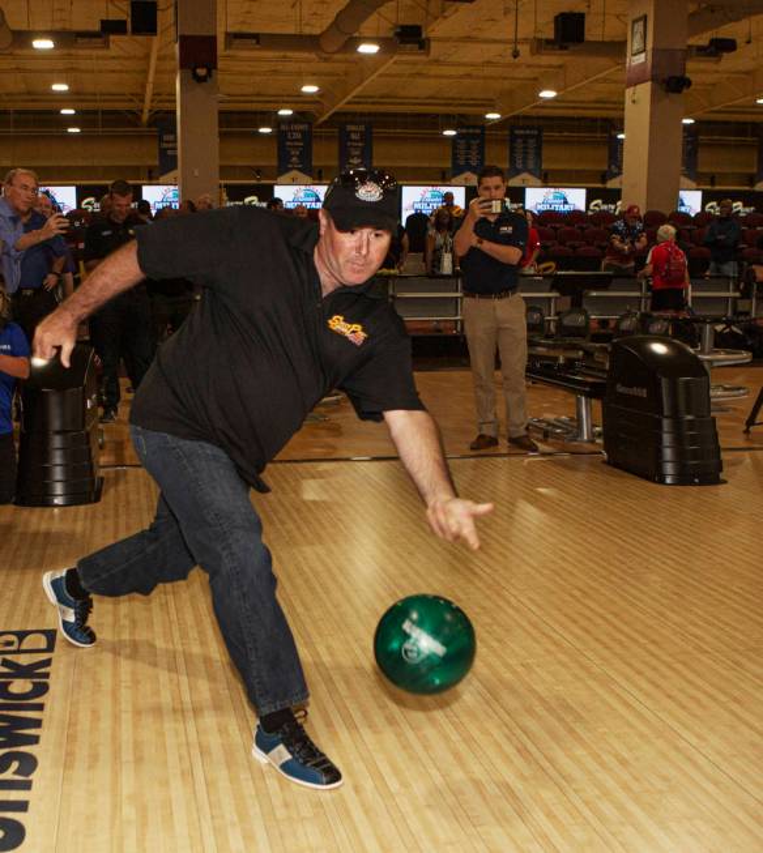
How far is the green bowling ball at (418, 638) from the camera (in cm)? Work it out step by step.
Edge pixels: (373, 644), (476, 644)
Actual size ≈ 24.5 cm
Size in pixels = 476 - 373 = 103 px
Focal length ≈ 1140 px
Distance from the camera = focal length × actual size / size in pixels = 1140 × 24.5 / 103 = 271.2 cm
